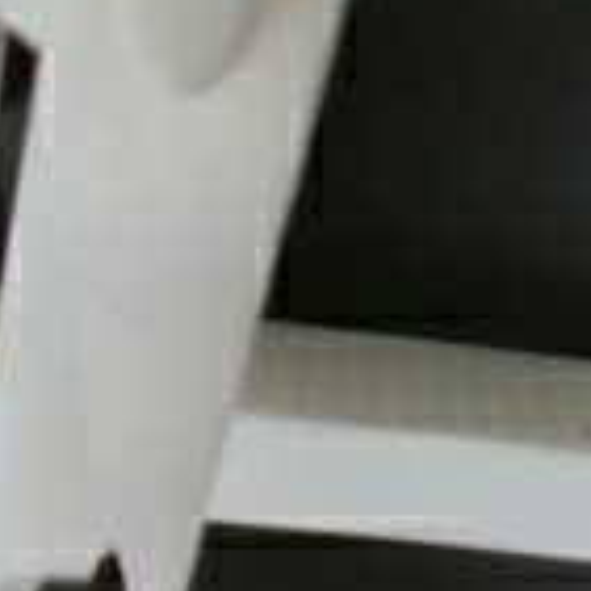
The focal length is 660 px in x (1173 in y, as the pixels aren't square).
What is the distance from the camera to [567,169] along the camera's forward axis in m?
0.182

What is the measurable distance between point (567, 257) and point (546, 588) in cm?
7.0

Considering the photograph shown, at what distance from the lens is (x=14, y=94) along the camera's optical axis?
0.189m

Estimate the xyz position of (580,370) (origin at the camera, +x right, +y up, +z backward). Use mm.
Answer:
(86, -13, -193)

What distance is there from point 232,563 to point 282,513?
0.049m

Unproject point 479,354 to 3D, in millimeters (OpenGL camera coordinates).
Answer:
(56, -10, -197)

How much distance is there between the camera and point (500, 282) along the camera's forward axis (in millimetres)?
192

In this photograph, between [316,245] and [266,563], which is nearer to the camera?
[316,245]

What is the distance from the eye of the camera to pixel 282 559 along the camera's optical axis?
0.223 m

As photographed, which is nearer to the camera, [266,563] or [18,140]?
[18,140]

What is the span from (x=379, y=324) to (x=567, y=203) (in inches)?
2.31

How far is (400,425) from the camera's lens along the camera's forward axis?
0.579 ft

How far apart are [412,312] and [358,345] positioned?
0.057 feet

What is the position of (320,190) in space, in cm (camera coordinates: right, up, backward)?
(0.7, 1.7, -18.9)

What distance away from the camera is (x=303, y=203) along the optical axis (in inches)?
7.51

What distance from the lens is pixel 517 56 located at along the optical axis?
17.5 centimetres

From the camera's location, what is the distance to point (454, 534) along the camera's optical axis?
0.589 ft

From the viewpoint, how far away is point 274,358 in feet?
0.624

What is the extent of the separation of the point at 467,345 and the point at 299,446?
0.188ft

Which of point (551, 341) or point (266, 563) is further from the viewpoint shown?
point (266, 563)

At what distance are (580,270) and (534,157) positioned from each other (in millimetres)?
26
